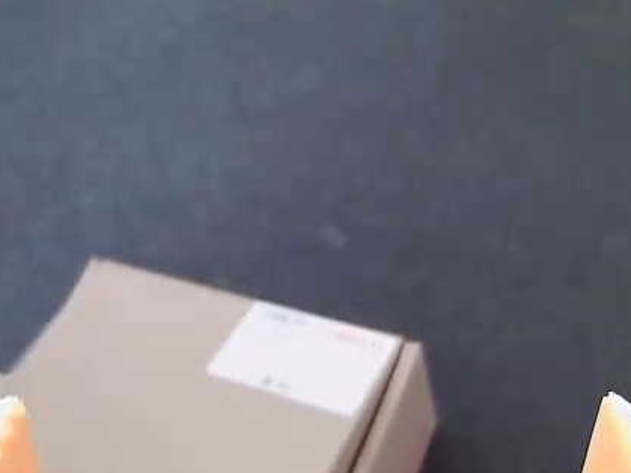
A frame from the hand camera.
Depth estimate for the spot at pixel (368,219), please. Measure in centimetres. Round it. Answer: About 51cm.
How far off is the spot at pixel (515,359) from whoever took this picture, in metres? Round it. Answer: About 0.43m.
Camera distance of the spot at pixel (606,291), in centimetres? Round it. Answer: About 44cm.
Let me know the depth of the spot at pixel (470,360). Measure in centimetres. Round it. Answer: About 44cm.
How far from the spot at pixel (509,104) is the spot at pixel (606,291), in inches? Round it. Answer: About 6in.
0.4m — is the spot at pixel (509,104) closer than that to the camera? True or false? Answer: False.
